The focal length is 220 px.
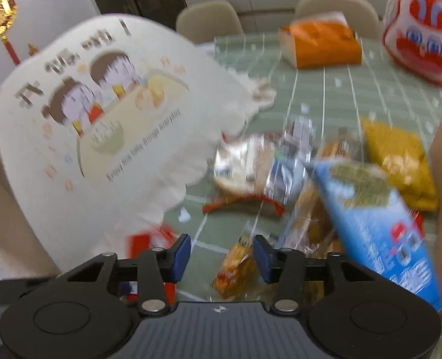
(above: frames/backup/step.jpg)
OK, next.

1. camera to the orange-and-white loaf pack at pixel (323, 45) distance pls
The range from the camera to the orange-and-white loaf pack at pixel (323, 45) is 33 centimeters.
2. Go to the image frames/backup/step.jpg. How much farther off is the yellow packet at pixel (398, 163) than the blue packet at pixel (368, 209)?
The yellow packet at pixel (398, 163) is more remote from the camera than the blue packet at pixel (368, 209) by 4 centimeters.
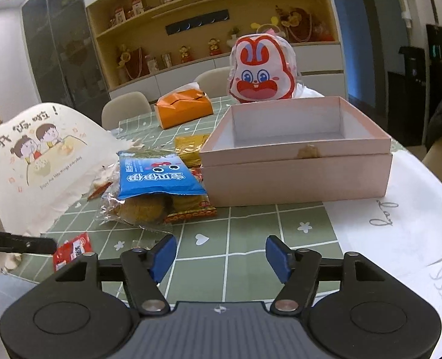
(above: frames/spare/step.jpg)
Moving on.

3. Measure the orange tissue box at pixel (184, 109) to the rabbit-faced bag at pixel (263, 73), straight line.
The rabbit-faced bag at pixel (263, 73) lies at a distance from the orange tissue box at pixel (184, 109) of about 24 centimeters.
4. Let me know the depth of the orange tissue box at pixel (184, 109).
The depth of the orange tissue box at pixel (184, 109) is 60 centimeters.
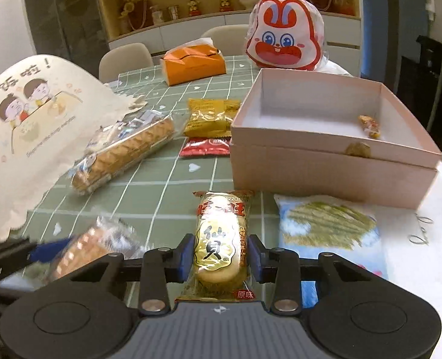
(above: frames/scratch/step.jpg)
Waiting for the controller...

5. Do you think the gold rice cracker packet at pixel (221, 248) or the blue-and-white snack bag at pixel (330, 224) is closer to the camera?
Weighing the gold rice cracker packet at pixel (221, 248) against the blue-and-white snack bag at pixel (330, 224) for camera distance, the nearer is the gold rice cracker packet.
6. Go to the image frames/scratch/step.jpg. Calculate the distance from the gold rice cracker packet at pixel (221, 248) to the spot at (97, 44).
The segment joining the gold rice cracker packet at pixel (221, 248) and the spot at (97, 44) has a length of 183 centimeters.
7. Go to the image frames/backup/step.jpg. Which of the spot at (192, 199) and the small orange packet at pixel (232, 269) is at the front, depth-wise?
In the comparison between the spot at (192, 199) and the small orange packet at pixel (232, 269), the closer to the camera is the small orange packet at pixel (232, 269).
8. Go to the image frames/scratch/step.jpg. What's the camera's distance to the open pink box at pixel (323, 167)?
The image puts the open pink box at pixel (323, 167) at a depth of 17 centimeters.
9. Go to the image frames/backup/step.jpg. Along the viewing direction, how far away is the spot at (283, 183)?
The depth of the spot at (283, 183) is 21 centimeters.
